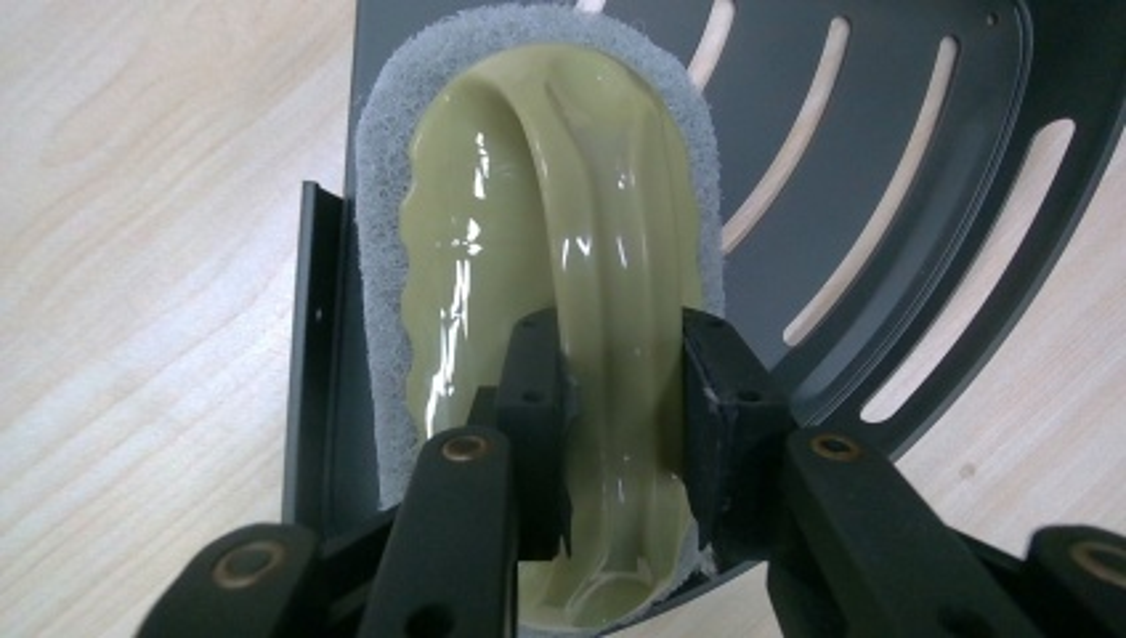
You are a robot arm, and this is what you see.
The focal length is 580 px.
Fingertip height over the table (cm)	7.3
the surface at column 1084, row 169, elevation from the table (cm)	3.6
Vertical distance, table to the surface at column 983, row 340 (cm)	3.7
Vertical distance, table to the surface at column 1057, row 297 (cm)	0.0
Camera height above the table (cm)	18.2
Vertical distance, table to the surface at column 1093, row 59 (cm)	2.5
